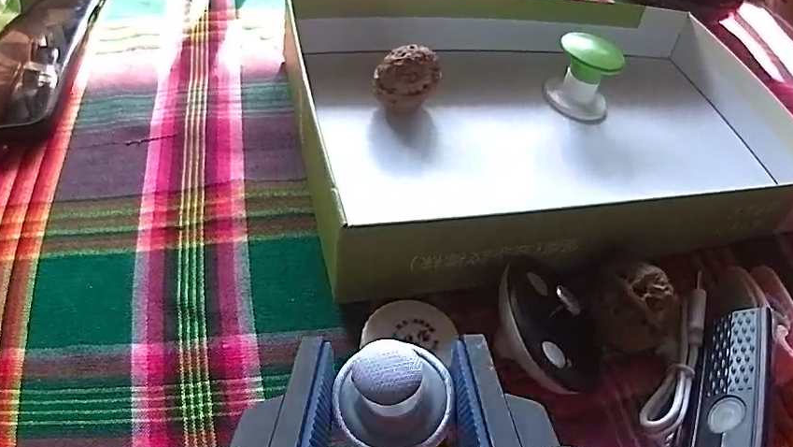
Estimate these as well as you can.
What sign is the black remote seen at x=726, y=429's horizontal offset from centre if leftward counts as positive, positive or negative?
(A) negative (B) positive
A

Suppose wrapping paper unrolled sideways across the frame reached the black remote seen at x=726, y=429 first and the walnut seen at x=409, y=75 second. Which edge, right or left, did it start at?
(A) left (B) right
B

